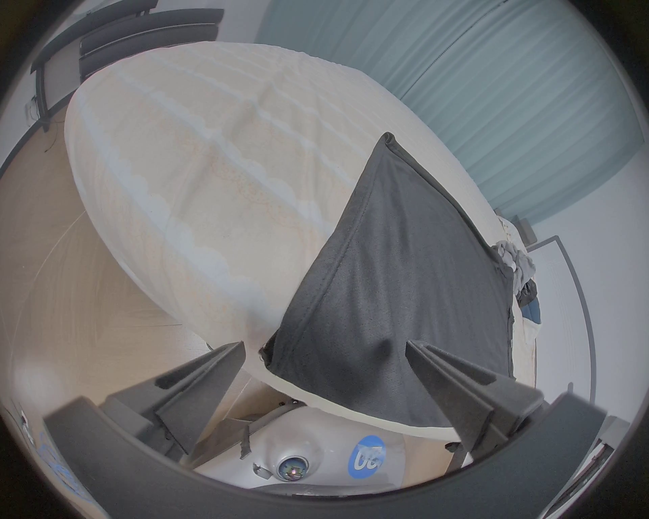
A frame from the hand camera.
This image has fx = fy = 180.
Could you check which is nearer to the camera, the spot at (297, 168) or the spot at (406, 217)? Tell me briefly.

Looks like the spot at (297, 168).

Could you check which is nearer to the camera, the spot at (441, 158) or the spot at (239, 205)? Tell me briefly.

Looks like the spot at (239, 205).

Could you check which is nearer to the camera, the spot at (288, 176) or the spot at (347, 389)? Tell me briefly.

Looks like the spot at (347, 389).

